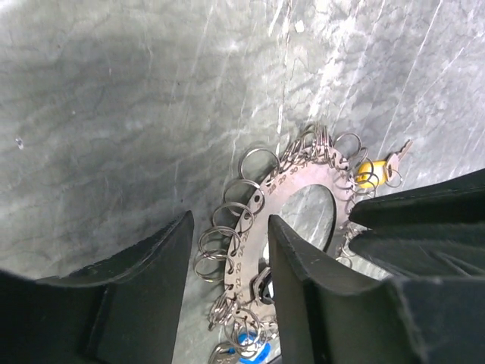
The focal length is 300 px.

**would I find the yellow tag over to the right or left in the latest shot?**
right

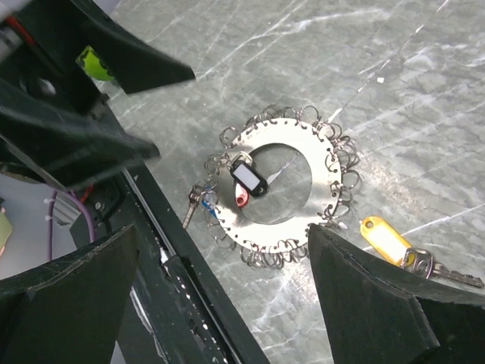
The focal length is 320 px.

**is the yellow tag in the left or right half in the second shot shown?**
right

